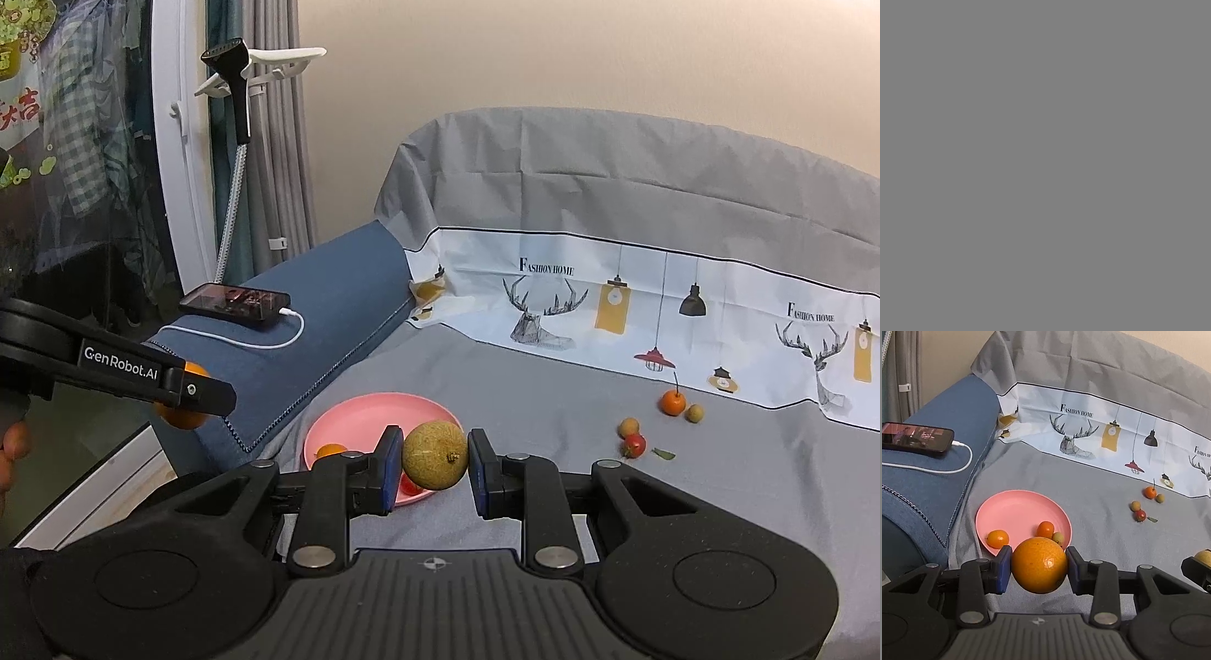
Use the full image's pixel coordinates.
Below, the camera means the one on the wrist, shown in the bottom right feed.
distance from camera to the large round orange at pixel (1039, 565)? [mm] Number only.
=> 124
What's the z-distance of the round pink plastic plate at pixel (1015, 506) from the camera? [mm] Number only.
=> 518
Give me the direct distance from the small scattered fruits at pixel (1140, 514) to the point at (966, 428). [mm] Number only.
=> 494
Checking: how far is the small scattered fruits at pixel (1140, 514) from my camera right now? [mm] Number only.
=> 581
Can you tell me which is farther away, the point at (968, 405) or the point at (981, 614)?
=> point at (968, 405)
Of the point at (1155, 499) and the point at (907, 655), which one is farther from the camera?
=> point at (1155, 499)
